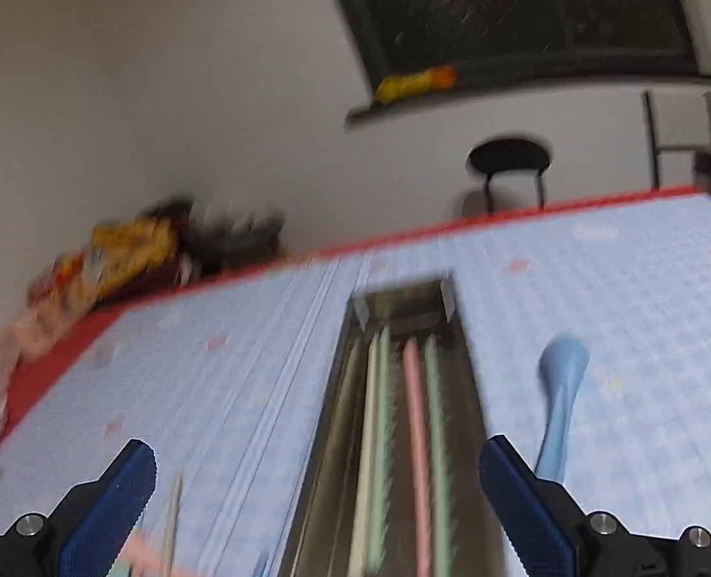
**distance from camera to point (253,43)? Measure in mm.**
1117 mm

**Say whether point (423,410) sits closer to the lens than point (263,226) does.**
Yes

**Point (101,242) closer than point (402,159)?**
Yes

